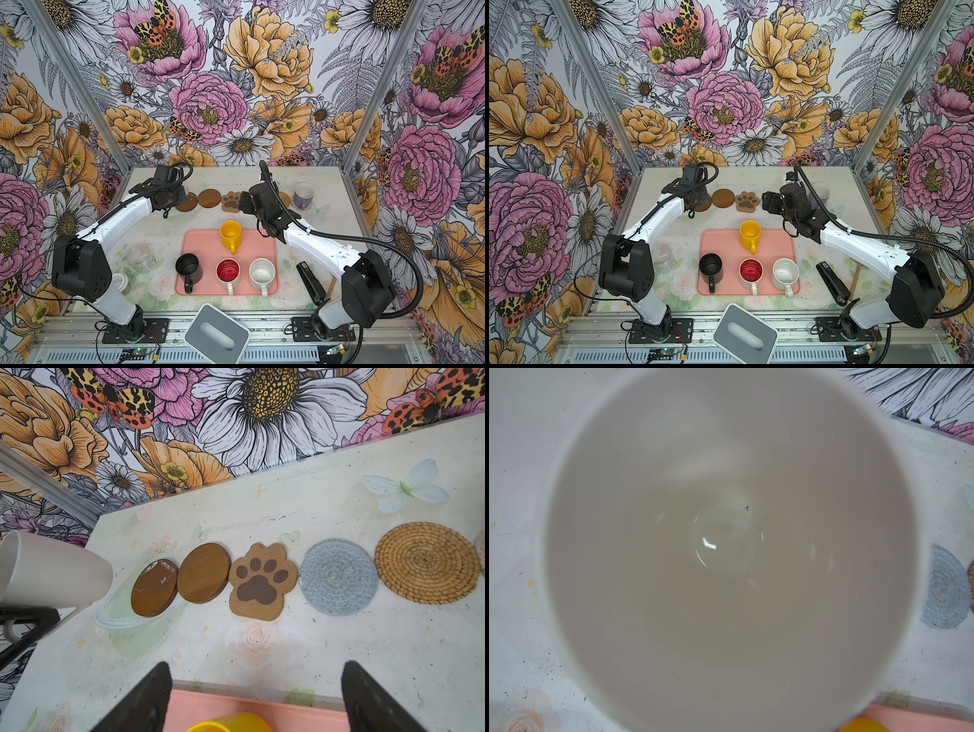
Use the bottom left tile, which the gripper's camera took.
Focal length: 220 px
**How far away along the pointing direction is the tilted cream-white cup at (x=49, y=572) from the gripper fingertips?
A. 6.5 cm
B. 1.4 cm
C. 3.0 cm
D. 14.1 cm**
D.

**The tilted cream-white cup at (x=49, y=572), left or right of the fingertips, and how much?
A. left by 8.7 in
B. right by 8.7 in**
A.

